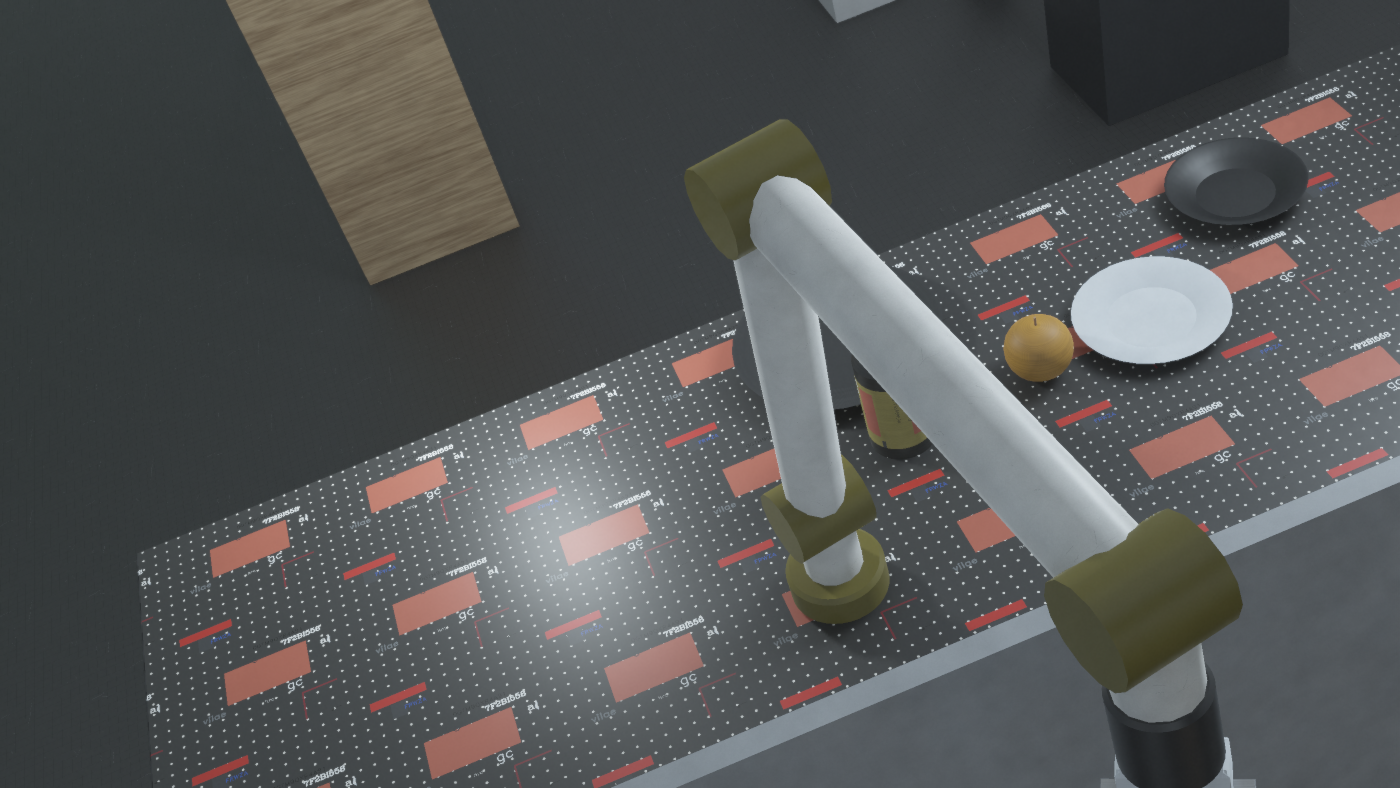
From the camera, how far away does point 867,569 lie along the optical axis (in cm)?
143.4

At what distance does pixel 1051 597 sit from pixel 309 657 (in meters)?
0.916

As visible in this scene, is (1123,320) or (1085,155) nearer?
(1123,320)

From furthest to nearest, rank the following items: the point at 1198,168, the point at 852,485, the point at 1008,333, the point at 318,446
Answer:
the point at 318,446
the point at 1198,168
the point at 1008,333
the point at 852,485

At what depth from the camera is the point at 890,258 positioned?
1.773 meters

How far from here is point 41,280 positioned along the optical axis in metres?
3.714

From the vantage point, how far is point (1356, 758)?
1333mm

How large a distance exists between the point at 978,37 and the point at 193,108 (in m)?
1.990

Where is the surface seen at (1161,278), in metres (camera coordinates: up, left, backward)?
(0.117, -0.469, -1.640)

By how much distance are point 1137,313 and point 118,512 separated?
2153 millimetres

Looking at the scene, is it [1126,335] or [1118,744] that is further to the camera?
[1126,335]

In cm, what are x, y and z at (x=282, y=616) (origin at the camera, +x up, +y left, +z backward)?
(-22.3, 41.8, -161.2)

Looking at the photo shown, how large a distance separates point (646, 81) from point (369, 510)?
2.186 m

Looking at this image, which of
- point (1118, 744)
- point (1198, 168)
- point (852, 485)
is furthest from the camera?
point (1198, 168)

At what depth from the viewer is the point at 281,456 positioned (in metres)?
3.083

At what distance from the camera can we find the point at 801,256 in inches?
40.17

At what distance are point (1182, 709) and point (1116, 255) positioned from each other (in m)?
0.895

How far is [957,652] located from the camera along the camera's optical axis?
42.93 inches

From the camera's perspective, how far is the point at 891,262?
1.768 meters

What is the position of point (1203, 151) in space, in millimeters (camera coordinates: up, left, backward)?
(263, -546, -1747)

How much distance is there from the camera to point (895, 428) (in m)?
1.533

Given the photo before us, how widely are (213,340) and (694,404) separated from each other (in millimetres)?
1993

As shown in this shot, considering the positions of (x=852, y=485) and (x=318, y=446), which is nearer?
(x=852, y=485)
